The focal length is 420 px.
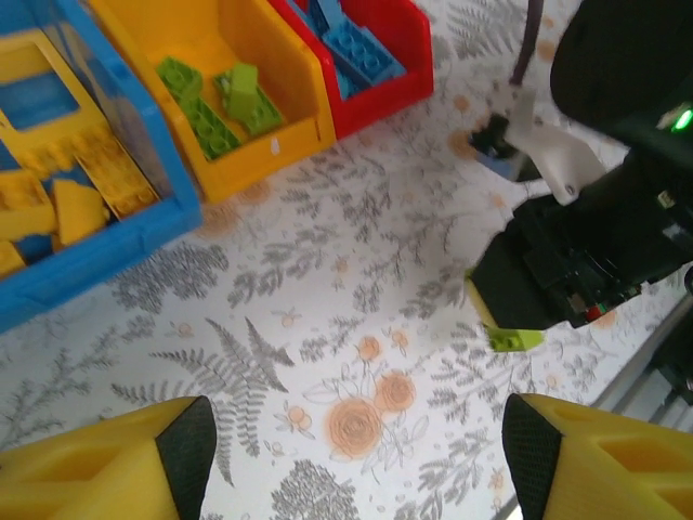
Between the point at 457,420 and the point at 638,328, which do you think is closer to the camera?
the point at 457,420

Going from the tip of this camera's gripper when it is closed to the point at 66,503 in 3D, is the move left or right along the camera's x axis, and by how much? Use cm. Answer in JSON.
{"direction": "left", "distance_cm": 3.9}

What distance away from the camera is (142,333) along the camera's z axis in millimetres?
291

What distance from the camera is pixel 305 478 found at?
0.928 feet

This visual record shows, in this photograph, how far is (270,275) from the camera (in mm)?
329

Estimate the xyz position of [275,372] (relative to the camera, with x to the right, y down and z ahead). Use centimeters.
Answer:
(-5.4, 8.0, 30.3)

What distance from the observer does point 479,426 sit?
32.6 centimetres

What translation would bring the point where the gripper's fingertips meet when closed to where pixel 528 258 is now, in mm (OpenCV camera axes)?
(89, -36, 119)

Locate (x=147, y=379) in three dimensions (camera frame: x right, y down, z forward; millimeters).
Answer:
(-136, 80, 281)

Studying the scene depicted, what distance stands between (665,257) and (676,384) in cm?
27.2

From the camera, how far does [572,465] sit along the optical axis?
2.60 inches

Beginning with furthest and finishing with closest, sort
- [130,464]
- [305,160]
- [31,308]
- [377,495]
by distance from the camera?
[305,160]
[377,495]
[31,308]
[130,464]

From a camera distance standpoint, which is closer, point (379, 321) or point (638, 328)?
point (379, 321)

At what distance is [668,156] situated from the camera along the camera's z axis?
142 millimetres

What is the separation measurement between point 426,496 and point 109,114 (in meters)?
0.348

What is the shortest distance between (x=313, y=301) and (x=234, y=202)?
104 mm

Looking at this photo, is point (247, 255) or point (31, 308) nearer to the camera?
point (31, 308)

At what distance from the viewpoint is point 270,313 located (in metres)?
0.318

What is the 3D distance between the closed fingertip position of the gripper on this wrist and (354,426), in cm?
22.6

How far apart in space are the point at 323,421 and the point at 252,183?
19.7 cm

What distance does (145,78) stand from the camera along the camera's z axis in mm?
274

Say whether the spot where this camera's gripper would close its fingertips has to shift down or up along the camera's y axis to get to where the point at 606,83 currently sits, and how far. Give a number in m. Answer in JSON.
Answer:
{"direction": "up", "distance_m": 0.091}

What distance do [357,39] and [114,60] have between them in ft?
0.730

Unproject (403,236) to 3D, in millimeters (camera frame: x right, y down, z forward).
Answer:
(47, -21, 371)

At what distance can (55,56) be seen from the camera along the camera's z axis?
1.033ft

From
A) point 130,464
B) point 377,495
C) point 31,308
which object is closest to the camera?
point 130,464

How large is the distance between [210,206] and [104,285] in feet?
0.316
